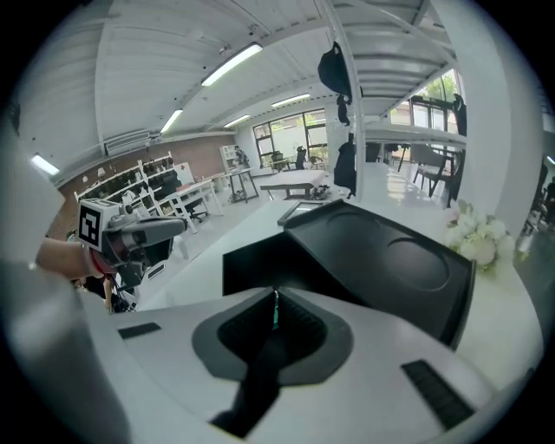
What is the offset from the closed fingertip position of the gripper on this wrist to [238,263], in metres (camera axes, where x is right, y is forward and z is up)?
(-0.062, 0.103, -0.014)

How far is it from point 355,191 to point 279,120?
5.348 metres

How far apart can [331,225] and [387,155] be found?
510.4cm

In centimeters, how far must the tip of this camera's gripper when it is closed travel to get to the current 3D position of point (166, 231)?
18.6

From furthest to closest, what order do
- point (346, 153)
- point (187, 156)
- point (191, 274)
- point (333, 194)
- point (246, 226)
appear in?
point (187, 156)
point (333, 194)
point (346, 153)
point (246, 226)
point (191, 274)

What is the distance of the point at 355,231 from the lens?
175 millimetres

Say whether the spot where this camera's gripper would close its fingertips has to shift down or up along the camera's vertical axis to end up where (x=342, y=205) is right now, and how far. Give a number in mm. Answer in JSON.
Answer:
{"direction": "up", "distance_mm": 88}

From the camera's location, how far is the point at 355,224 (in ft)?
0.621

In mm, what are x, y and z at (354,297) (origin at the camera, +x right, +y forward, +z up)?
(69, 102, -67)

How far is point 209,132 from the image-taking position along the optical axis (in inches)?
162.41

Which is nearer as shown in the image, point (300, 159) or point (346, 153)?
point (346, 153)

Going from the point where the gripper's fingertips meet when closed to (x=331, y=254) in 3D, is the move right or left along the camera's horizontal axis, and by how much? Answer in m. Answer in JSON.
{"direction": "right", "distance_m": 0.070}

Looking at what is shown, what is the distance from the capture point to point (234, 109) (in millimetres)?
3291

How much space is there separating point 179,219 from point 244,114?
202.46 inches

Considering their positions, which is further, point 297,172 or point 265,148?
point 265,148

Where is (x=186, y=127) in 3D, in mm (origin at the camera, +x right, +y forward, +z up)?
(-3314, 3401, 3430)

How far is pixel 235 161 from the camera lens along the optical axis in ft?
16.975

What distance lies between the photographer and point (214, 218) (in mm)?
2726

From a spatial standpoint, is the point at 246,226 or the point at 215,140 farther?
the point at 215,140

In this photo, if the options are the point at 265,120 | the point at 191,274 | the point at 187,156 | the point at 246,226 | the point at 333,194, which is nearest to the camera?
the point at 191,274

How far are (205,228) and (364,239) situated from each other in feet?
8.986

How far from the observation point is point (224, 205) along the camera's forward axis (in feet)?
10.932

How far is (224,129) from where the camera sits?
181.57 inches

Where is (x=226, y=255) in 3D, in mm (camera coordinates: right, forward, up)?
(-86, 201, -51)

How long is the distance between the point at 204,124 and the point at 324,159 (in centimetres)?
479.0

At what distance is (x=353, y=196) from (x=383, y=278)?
22.00 inches

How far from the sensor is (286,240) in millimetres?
220
